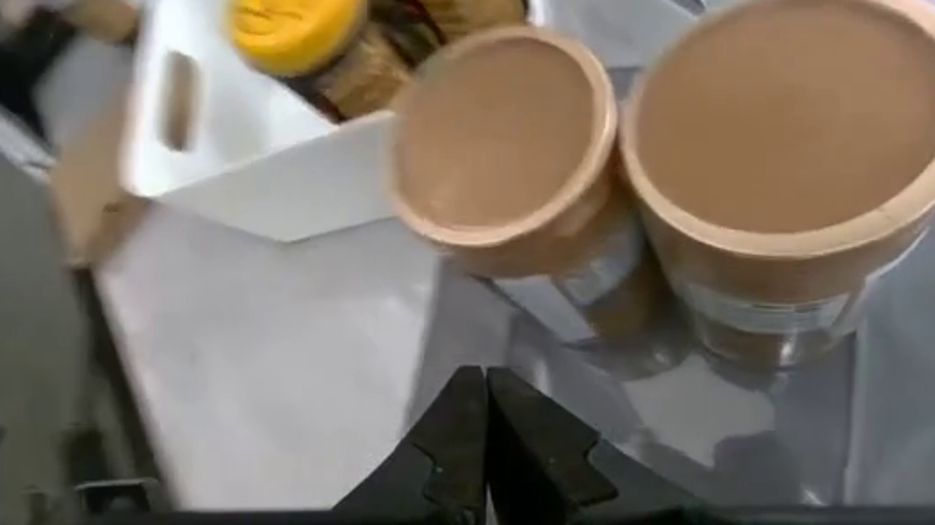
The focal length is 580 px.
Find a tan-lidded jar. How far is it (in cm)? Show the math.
Position in the image: (809, 109)
Opposite edges: (664, 55), (912, 247)
Size in pixels = sqrt((912 - 664)**2 + (247 - 55)**2) = 314 px
Physical size ~ 5.8 cm
Depth = focal length * physical size / size in pixels = 580 * 5.8 / 314 = 10.7 cm
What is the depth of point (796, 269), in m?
0.107
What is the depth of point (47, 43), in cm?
50.6
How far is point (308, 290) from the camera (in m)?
0.303
